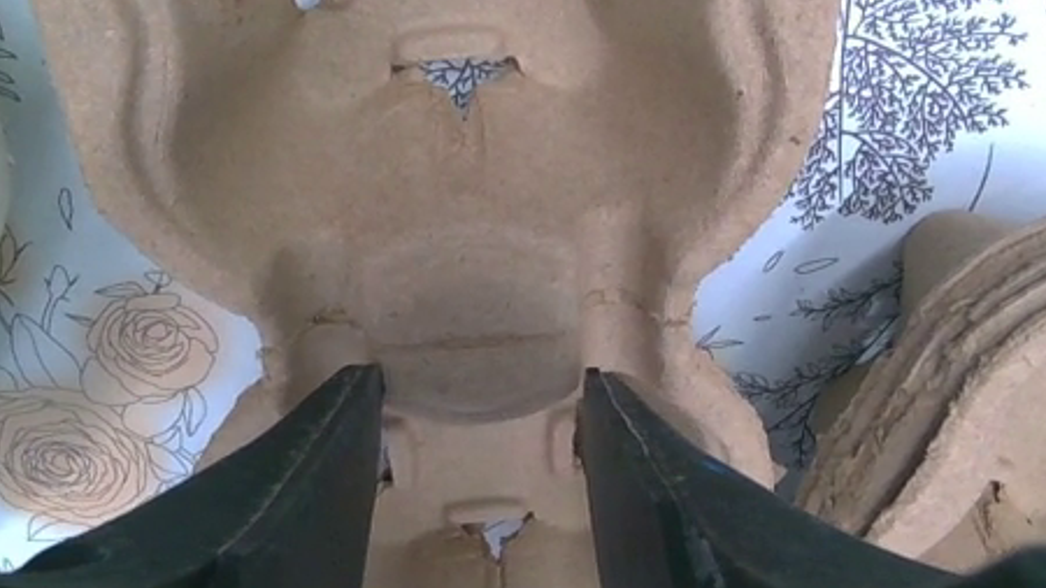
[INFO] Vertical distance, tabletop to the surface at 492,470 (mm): 17
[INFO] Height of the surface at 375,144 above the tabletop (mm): 22
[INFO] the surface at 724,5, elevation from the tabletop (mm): 46
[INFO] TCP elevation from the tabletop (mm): 46
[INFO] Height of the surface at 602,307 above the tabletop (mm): 45
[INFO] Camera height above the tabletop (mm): 165
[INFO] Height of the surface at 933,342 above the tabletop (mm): 51
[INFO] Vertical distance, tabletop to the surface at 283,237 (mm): 42
